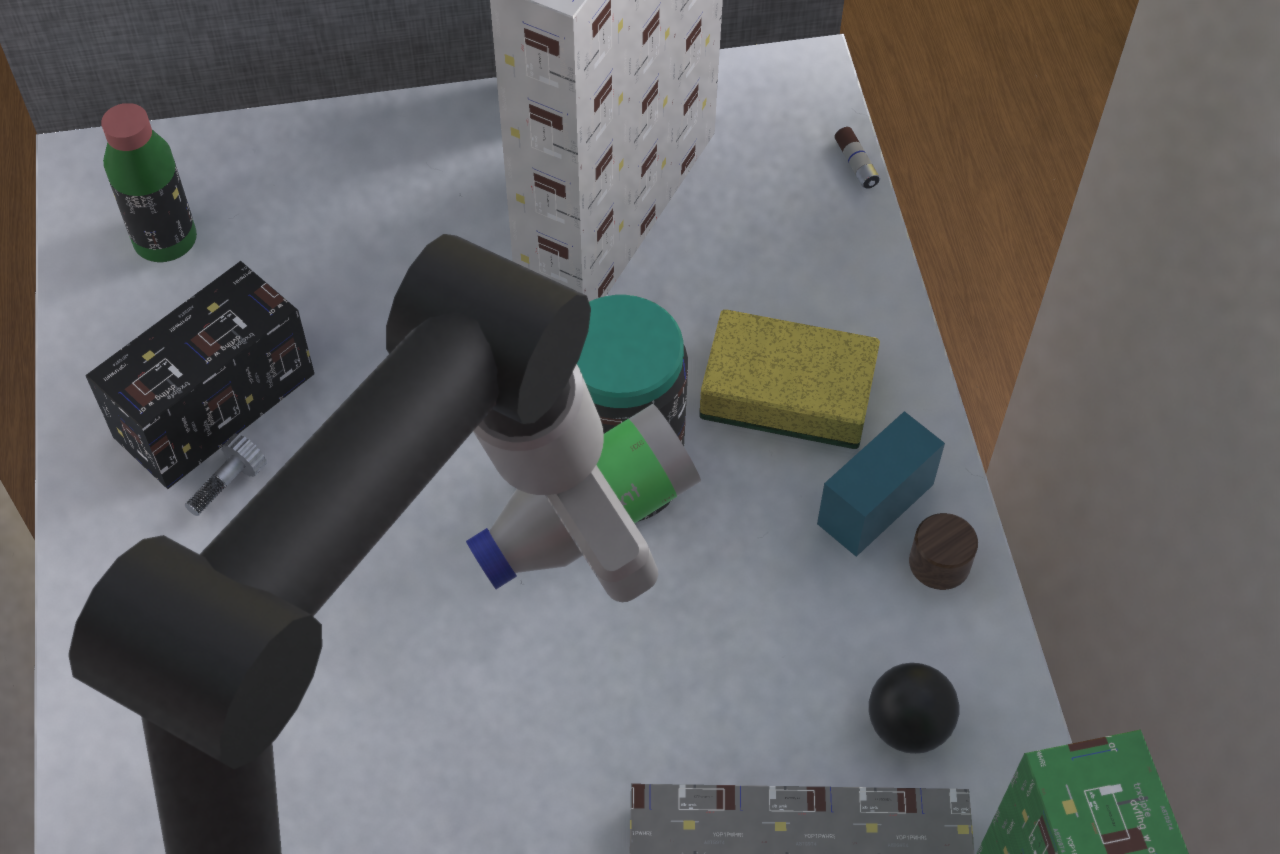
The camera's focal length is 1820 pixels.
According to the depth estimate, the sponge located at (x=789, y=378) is 1.194m from the camera.
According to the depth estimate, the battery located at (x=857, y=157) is 1.322m from the camera.
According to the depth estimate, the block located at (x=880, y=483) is 1.131m from the camera.
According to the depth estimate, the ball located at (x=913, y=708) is 1.051m from the camera.
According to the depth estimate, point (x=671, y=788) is 1.037m from the camera.
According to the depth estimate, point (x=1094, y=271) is 1.637m from the camera.
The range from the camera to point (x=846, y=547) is 1.164m.
